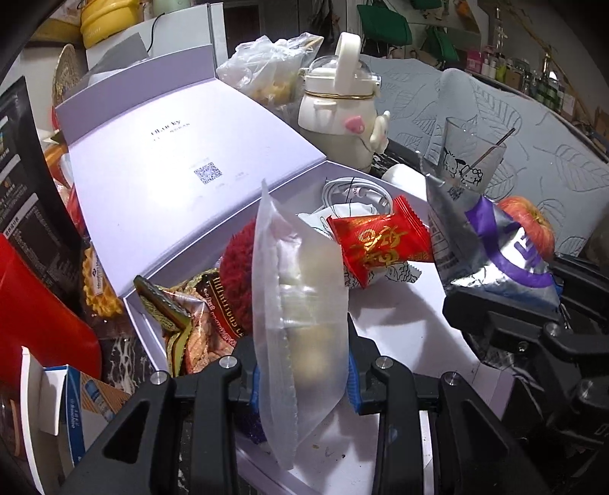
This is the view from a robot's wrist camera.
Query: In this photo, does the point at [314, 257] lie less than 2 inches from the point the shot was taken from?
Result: no
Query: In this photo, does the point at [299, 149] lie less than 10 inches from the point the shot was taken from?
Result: yes
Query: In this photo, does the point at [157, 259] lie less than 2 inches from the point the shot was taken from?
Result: no
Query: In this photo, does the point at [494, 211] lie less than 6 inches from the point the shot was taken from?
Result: yes
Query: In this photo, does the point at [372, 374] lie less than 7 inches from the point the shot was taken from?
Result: yes
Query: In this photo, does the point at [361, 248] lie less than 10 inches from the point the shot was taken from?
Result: yes
